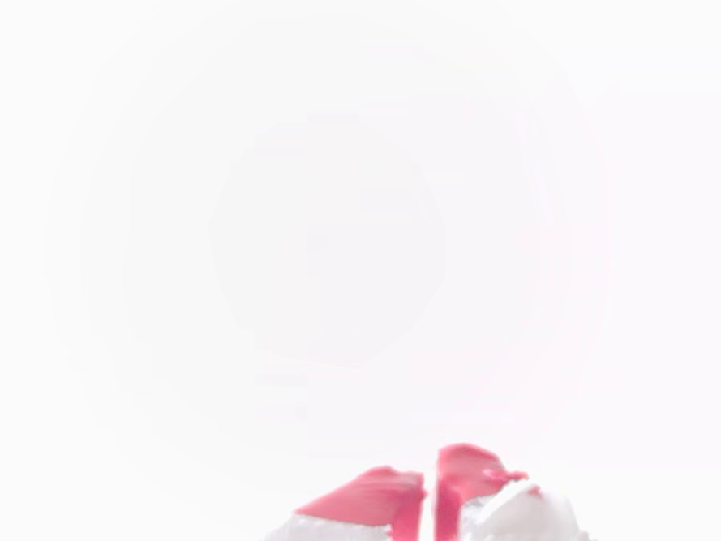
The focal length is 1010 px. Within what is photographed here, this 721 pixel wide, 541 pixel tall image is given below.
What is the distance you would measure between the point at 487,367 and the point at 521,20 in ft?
0.249

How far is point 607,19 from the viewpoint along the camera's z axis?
0.671 feet

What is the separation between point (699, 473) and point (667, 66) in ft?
0.310

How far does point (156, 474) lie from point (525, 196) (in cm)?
10.5

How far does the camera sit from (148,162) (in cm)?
21.3

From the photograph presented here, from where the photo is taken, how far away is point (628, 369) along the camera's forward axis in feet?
0.715

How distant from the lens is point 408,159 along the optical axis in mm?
210

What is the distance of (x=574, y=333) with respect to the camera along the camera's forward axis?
21.7 cm

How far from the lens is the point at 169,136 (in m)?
0.212

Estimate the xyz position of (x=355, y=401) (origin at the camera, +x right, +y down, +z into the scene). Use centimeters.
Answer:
(-0.1, 2.9, 22.0)

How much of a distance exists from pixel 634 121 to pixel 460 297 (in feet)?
0.178

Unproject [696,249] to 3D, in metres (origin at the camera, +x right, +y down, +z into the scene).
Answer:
(0.074, -0.005, 0.212)

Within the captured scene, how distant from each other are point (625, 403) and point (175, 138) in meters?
0.116

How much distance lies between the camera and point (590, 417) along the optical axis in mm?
220

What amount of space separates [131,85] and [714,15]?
129mm

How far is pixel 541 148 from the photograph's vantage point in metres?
0.210

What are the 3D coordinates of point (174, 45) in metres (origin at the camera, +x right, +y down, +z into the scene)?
(-0.040, -0.048, 0.209)

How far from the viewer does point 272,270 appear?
0.216 metres
